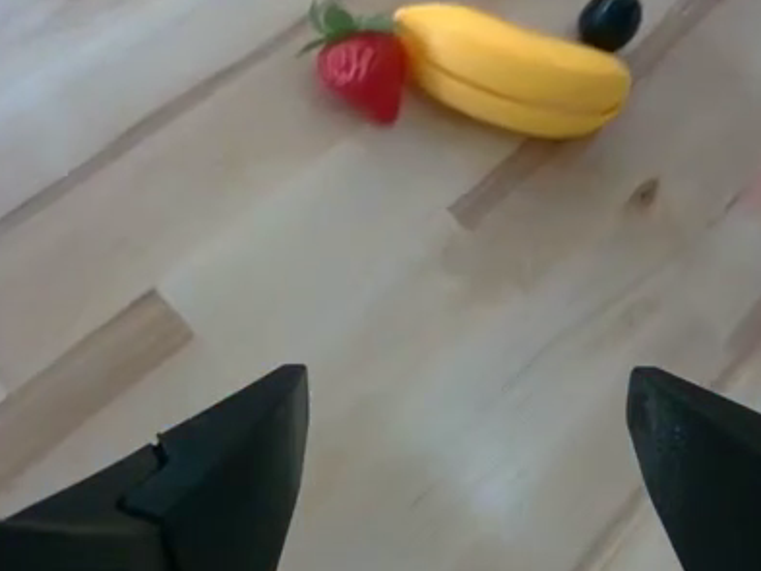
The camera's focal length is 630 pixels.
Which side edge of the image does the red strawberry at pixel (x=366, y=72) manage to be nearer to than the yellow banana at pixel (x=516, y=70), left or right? left
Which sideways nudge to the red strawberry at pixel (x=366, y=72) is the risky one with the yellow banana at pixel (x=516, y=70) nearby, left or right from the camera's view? right
